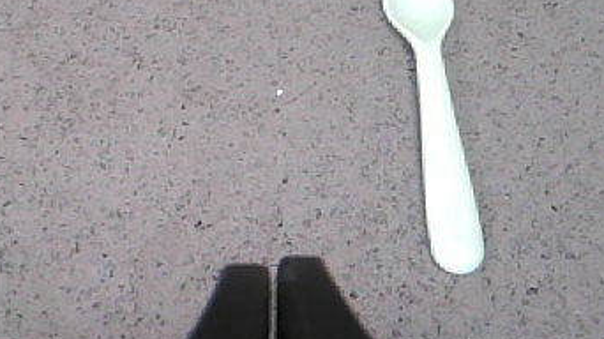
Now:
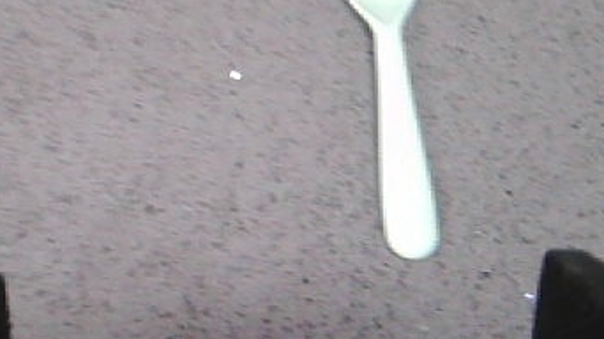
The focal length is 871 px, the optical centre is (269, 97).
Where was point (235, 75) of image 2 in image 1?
[279, 93]
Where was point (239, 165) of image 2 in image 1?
[285, 181]
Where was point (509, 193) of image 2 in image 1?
[554, 208]
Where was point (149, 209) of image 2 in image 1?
[198, 224]
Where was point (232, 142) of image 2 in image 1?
[277, 158]
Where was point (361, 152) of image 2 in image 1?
[405, 168]
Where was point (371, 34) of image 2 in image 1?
[412, 51]
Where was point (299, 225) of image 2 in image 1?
[345, 240]
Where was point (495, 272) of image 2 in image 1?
[542, 288]
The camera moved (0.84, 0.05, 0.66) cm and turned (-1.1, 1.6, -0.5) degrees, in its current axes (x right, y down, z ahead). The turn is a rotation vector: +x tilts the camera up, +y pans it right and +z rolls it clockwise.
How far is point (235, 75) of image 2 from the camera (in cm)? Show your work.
In image 1: (279, 93)
Lens distortion: small
With the camera's turn undone = (279, 93) rotated by (1.1, -1.6, 0.5) degrees = (255, 76)
Disparity in x = 255 - 235 = 20 px
Pixels from centre = 255 - 269 = -14 px
Depth = (focal length · move right - pixels from centre · move ahead) / disparity = (871 · 0.84 - (-14) · 0.66) / 20 = (731.64 - (-9.24)) / 20 = 740.88 / 20 = 37.0 cm
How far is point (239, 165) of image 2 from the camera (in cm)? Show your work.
In image 1: (285, 181)
Lens distortion: small
With the camera's turn undone = (285, 181) rotated by (1.1, -1.6, 0.5) degrees = (260, 164)
Disparity in x = 260 - 239 = 21 px
Pixels from centre = 260 - 269 = -9 px
Depth = (focal length · move right - pixels from centre · move ahead) / disparity = (871 · 0.84 - (-9) · 0.66) / 21 = (731.64 - (-5.94)) / 21 = 737.58 / 21 = 35.1 cm
